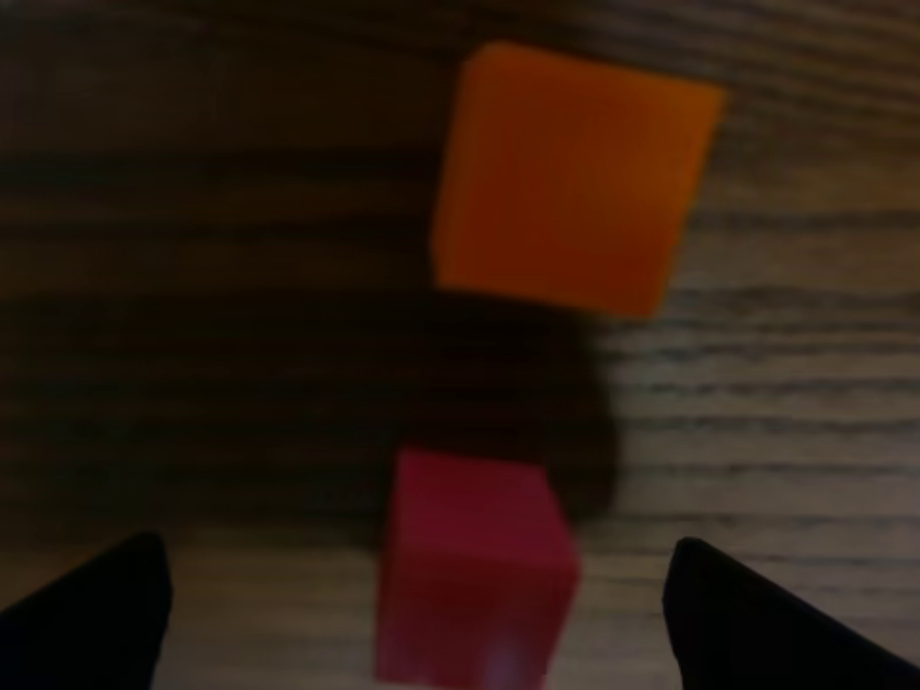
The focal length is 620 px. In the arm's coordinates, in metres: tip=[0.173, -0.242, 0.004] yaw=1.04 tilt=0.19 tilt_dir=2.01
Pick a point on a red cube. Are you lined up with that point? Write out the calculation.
Red cube: at (472, 568)
Going straight down, the gripper lands at: (411, 576)
Error right in the picture ≈ 0.007 m
Error up in the picture ≈ 0.011 m
Picture right, in the arm's axes = (cos(yaw), sin(yaw)) = (cos(1.04), sin(1.04)) = (0.506, 0.862)
Picture up, in the arm's axes = (-sin(yaw), cos(yaw)) = (-0.862, 0.506)
Move = error right × picture right + error up × picture up = 0.007 × (0.506, 0.862) + 0.011 × (-0.862, 0.506) = (-0.006, 0.012) m
Goal = tip + move = (0.173, -0.242) + (-0.006, 0.012) = (0.167, -0.230) m
Distance to move = √((-0.006)² + 0.012²) = 0.013 m
Lined up (within 0.02 m)? 0.013 < 0.02, so yes
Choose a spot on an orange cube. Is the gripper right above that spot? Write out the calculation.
Orange cube: at (577, 177)
Going straight down, the gripper lands at: (411, 576)
Error right in the picture ≈ 0.017 m
Error up in the picture ≈ 0.061 m
Picture right, in the arm's axes = (cos(yaw), sin(yaw)) = (cos(1.04), sin(1.04)) = (0.506, 0.862)
Picture up, in the arm's axes = (-sin(yaw), cos(yaw)) = (-0.862, 0.506)
Move = error right × picture right + error up × picture up = 0.017 × (0.506, 0.862) + 0.061 × (-0.862, 0.506) = (-0.044, 0.046) m
Goal = tip + move = (0.173, -0.242) + (-0.044, 0.046) = (0.129, -0.196) m
Distance to move = √((-0.044)² + 0.046²) = 0.064 m
Lined up (within 0.02 m)? 0.064 ≥ 0.02, so no
